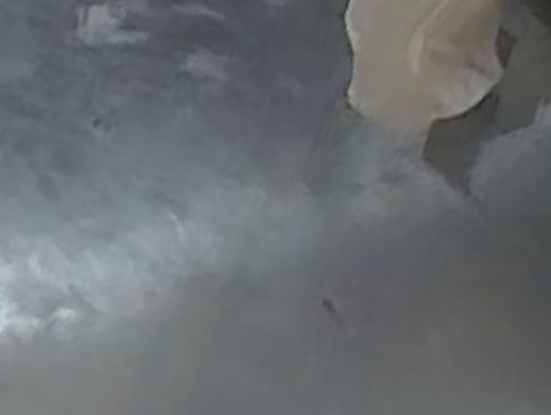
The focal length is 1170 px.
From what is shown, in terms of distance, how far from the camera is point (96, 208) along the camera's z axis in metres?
0.500

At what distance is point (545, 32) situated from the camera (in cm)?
51.1

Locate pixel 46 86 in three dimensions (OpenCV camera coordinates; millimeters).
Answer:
(-104, -55, 533)

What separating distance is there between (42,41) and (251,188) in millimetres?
133

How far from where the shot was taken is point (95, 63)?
53.6cm

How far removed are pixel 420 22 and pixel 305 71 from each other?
56 millimetres

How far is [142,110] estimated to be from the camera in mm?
523

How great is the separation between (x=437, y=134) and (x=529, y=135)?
3.9 cm

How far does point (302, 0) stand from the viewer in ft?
1.791

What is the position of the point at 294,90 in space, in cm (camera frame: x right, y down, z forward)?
(0.8, -5.2, 51.6)

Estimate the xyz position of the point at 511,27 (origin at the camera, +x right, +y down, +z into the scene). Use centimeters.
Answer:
(10.5, -8.0, 51.2)

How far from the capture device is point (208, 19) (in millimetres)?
549

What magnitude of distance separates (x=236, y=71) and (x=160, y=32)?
0.045 metres

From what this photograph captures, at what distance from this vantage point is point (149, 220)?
0.495 metres

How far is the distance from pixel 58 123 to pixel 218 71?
7.5 cm

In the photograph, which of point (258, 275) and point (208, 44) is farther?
point (208, 44)

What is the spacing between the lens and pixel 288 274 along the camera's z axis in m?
0.461

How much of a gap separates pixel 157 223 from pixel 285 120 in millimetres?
71

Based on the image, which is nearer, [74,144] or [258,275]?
[258,275]

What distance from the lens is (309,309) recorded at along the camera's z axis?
447mm
